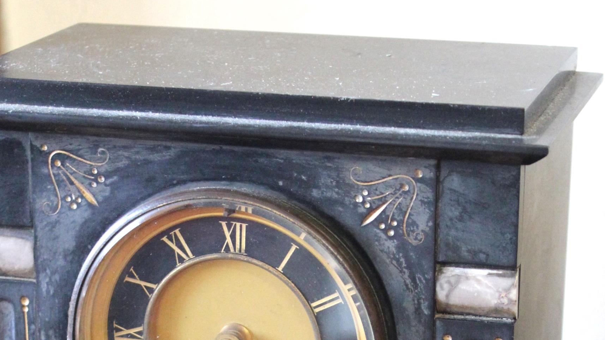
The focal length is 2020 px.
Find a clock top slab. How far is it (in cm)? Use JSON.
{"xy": [277, 87], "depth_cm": 69.3}
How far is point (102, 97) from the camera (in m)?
0.696
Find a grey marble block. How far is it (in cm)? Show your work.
Location: (477, 291)
Opposite edges: (435, 287), (518, 295)
Size in pixels = √((518 - 435)² + (295 - 287)²) = 83 px
True size ≈ 2.8 cm
Depth = focal length · true size / size in pixels = 2020 · 2.8 / 83 = 68.1 cm
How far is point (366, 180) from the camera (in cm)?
68.8
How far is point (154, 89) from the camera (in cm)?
69.1
